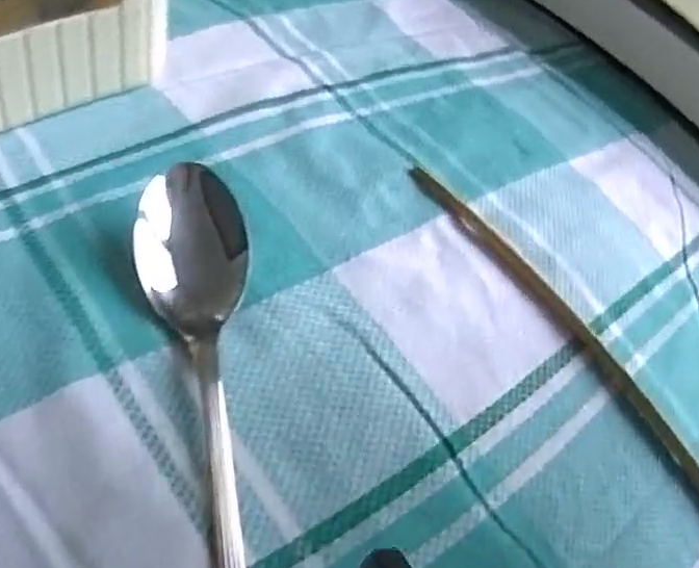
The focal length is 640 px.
[request] How far does pixel (228, 44) lie from the point of view of this shot? In millimeters, please.
[reply] 339
[request] How far does pixel (250, 557) lie from the point of view of this shot? In millimeters, please.
[reply] 165
[request] How far does pixel (58, 472) lie from the point of view of this shot? In millimeters, please.
[reply] 164
[request] How far does pixel (459, 99) lie from the point of view of this shot? In millimeters, please.
[reply] 355
[request] How far does pixel (669, 535) lie from the point of view of this shot? In millimeters, please.
[reply] 209
[request] How far does pixel (169, 328) lie from the point of view of this shot? In millimeters, please.
[reply] 207
[request] How far from the camera would you say pixel (118, 450) is? In millimeters, please.
[reply] 174
